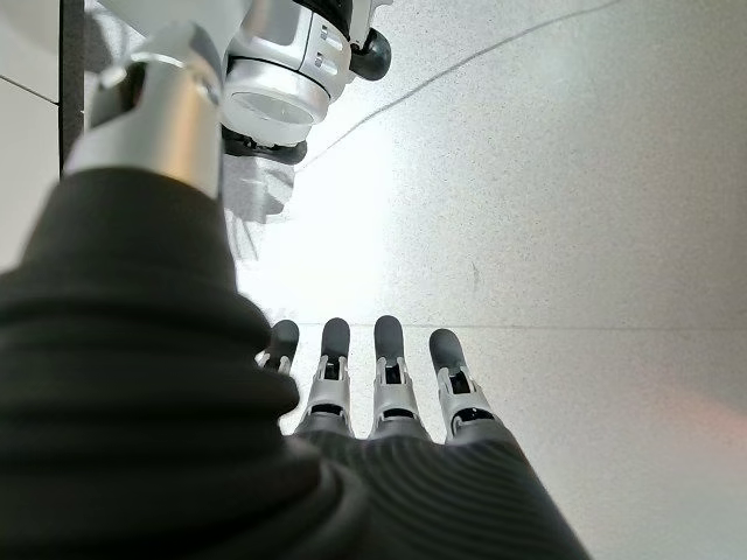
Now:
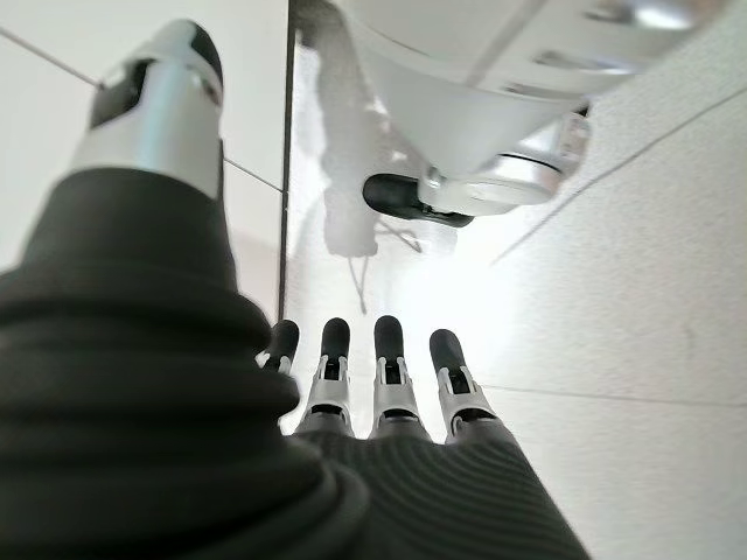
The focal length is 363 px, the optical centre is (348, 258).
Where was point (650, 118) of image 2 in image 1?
[459, 76]
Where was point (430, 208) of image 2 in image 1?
[254, 144]
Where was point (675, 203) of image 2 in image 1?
[472, 158]
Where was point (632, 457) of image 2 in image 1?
[429, 374]
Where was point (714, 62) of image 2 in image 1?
[513, 28]
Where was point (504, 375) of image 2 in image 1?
[330, 313]
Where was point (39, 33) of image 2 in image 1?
out of view
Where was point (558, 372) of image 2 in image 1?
[376, 308]
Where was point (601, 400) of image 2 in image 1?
[408, 329]
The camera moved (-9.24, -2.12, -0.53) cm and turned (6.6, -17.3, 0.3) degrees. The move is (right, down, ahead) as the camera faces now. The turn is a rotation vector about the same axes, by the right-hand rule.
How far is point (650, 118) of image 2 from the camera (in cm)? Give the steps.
Match in image 1: (459, 76)
Lens distortion: too large to triangulate
Depth by eye: about 55.2 cm
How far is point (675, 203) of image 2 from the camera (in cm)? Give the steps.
Match in image 1: (472, 158)
Lens distortion: too large to triangulate
Depth by eye: about 55.0 cm
